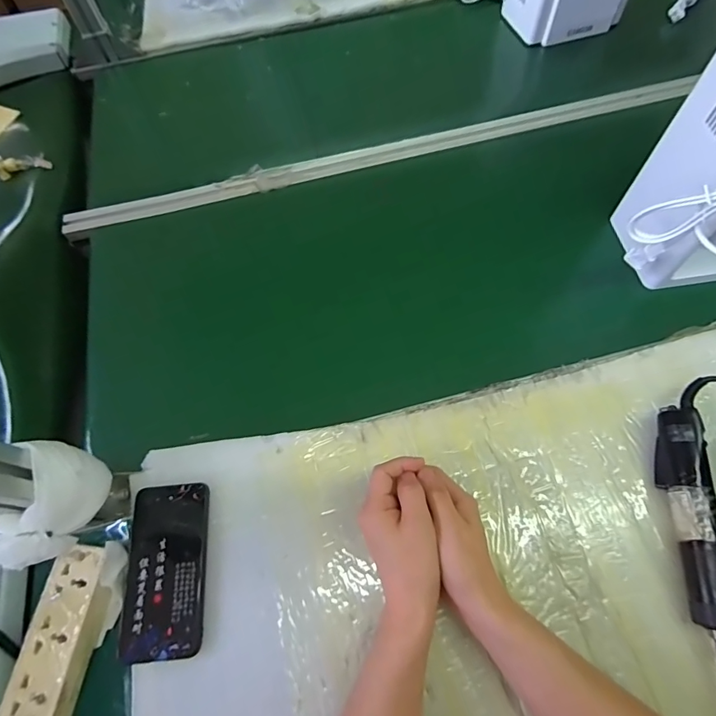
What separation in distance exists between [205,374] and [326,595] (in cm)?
47.3

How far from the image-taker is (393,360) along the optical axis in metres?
0.833

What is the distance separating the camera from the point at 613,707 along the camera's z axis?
321mm

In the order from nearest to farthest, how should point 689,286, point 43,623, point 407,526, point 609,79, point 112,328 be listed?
point 407,526 < point 43,623 < point 689,286 < point 112,328 < point 609,79

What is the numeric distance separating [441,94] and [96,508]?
42.05 inches

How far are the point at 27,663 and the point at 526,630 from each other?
44.3cm

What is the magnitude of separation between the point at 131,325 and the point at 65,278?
11.2 centimetres

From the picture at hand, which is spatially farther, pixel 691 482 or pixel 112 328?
pixel 112 328

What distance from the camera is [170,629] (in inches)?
15.70

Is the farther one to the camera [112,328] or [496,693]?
[112,328]

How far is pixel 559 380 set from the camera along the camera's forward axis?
1.624 feet

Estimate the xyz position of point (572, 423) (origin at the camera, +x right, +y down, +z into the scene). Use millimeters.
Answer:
(238, 73, 472)

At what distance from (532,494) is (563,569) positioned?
0.073 metres

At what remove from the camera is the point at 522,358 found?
28.97 inches

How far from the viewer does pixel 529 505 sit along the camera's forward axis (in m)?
0.442

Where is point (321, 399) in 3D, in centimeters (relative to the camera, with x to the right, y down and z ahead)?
(-7.2, 8.2, 83.4)

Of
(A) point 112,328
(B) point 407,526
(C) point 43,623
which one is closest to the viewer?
(B) point 407,526

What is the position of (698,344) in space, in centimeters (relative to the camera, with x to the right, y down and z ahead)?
(40.2, -1.6, 50.1)

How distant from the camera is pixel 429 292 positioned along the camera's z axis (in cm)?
79.7

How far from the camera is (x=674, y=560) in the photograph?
41.6 centimetres

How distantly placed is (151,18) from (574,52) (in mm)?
869

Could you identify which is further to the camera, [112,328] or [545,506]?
[112,328]

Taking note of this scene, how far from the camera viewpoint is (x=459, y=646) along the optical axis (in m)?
0.397
